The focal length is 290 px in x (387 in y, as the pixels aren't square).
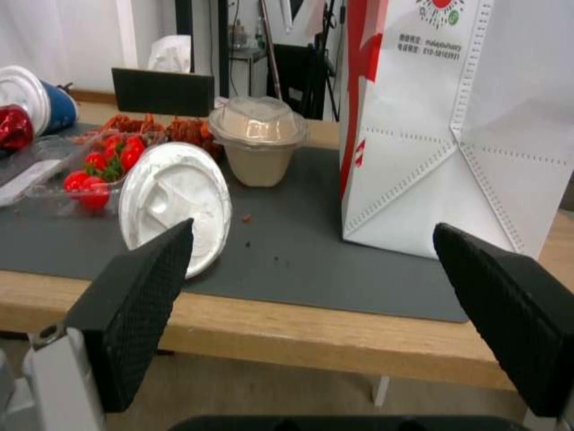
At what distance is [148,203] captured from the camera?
0.241 meters

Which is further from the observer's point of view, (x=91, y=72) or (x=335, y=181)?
(x=91, y=72)

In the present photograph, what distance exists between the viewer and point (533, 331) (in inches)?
2.92

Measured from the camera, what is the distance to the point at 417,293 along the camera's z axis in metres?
0.271

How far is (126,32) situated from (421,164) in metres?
0.821

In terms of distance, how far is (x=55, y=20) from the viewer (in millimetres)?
790

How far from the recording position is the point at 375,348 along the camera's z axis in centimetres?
22.1

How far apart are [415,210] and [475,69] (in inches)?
4.36

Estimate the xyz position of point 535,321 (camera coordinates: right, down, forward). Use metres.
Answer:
(0.063, 0.020, 0.073)

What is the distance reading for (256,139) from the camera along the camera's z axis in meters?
0.376

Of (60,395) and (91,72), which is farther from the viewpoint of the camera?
(91,72)

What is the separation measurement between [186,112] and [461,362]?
730 mm

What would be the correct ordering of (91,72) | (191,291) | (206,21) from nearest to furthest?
(191,291) < (91,72) < (206,21)

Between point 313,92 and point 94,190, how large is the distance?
85.21 inches

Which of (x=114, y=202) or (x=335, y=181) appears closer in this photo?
(x=114, y=202)

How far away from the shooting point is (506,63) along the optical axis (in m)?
0.253

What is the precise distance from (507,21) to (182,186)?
296mm

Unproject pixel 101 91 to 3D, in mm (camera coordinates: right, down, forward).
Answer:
(-526, -265, 815)

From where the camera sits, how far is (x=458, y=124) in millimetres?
274

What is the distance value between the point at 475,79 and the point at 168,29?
3.196 feet

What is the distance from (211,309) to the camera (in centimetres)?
24.5

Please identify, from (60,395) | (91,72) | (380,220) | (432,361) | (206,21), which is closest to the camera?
(60,395)

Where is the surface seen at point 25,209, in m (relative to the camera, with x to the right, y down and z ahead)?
(-0.311, -0.005, 0.341)
